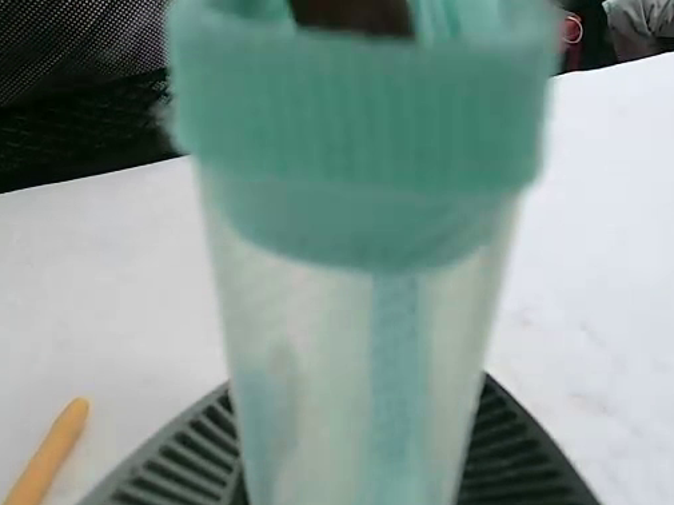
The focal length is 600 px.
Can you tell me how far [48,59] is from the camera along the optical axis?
65.0 centimetres

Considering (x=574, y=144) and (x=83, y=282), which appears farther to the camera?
(x=574, y=144)

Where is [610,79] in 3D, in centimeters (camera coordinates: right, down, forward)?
(27.8, -17.6, 61.6)

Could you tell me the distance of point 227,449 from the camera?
0.126 metres

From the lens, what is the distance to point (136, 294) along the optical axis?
0.346 meters

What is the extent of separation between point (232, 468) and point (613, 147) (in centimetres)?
47.5

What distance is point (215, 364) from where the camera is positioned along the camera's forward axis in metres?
0.305

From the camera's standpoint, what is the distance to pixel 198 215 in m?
0.409

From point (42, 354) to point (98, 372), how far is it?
3.4 centimetres

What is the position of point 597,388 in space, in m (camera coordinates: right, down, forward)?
(0.129, 0.067, 0.301)

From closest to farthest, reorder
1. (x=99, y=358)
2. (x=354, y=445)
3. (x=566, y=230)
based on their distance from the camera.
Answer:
(x=354, y=445)
(x=99, y=358)
(x=566, y=230)

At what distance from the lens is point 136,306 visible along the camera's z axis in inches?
13.30

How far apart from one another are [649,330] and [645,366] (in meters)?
0.029

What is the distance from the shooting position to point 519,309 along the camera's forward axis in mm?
344

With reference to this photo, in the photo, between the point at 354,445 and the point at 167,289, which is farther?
the point at 167,289

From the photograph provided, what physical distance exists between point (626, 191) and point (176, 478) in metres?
0.424

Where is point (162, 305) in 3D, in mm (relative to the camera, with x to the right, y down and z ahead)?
(-99, 30, 339)

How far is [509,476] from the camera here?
11.7 centimetres

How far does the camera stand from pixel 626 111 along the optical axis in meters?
0.558

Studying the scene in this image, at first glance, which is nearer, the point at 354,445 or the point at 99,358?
the point at 354,445

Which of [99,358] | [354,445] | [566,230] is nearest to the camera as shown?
[354,445]

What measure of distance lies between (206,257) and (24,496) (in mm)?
170
